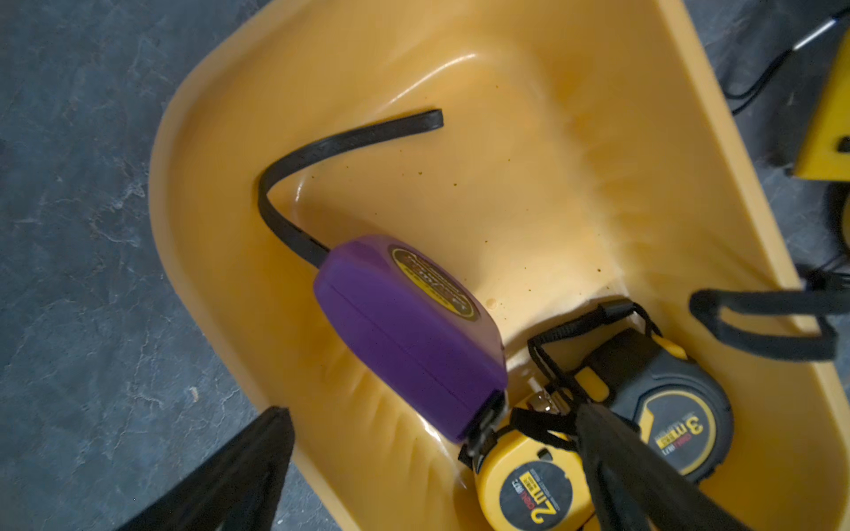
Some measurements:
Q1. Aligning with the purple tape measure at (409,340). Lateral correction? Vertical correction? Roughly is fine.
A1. Left: 1 cm / up: 3 cm

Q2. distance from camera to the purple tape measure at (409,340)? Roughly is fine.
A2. 9 cm

